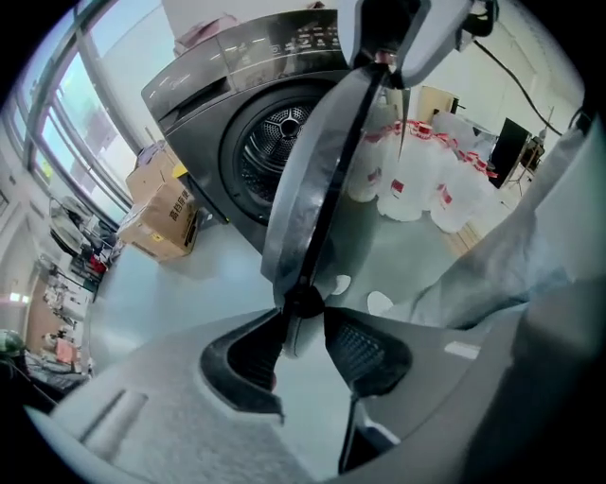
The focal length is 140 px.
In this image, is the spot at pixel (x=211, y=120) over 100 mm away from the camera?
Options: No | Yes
Yes
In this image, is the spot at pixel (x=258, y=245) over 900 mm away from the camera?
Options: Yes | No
No
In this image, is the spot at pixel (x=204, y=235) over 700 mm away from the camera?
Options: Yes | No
Yes
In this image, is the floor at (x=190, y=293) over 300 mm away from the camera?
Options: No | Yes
Yes
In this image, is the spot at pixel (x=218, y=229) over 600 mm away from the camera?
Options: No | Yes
Yes
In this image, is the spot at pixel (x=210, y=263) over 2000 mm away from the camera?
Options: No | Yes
No
